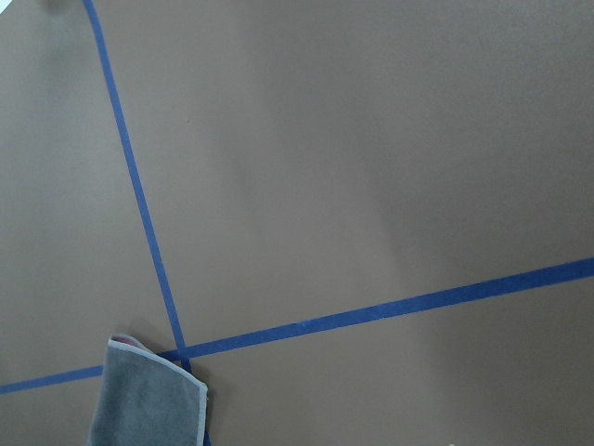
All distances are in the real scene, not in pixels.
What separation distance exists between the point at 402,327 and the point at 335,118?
0.495ft

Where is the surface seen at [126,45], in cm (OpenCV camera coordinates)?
(-15.5, -16.0, 38.8)

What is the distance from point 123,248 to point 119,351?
9.5 centimetres

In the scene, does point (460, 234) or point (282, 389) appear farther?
point (282, 389)

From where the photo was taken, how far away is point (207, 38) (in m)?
0.348

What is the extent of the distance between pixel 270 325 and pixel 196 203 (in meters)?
0.119

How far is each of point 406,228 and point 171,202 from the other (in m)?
0.205

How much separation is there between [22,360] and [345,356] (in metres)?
0.395

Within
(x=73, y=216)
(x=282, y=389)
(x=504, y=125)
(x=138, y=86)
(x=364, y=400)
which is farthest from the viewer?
(x=73, y=216)

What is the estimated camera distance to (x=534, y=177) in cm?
24.8

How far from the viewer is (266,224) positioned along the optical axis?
1.085 ft

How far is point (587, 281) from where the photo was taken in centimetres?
23.9

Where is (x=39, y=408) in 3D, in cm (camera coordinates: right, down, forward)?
(-28.8, 20.8, 47.5)

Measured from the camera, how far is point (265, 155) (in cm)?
32.8

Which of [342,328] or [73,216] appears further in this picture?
[73,216]

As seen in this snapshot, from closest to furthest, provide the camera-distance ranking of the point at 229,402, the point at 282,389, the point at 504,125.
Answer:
1. the point at 504,125
2. the point at 282,389
3. the point at 229,402

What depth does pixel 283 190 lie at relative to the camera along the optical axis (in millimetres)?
323

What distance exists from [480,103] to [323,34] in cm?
11.9

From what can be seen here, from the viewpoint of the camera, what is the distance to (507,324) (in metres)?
0.258

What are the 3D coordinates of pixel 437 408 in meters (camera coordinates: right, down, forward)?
(0.092, 0.122, 0.279)

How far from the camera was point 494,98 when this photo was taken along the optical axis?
0.256 meters

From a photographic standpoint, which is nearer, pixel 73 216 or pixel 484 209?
pixel 484 209

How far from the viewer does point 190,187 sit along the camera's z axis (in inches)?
14.29
